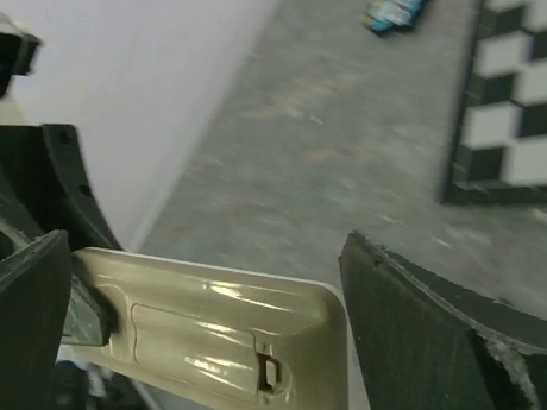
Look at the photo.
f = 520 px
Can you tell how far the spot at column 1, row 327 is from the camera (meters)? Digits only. 0.091
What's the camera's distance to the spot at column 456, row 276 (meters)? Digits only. 0.421
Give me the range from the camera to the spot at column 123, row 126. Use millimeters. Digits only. 797
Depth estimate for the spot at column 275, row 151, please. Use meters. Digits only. 0.641
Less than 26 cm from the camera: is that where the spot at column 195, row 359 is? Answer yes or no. Yes.
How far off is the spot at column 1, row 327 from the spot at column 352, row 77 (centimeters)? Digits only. 56.1
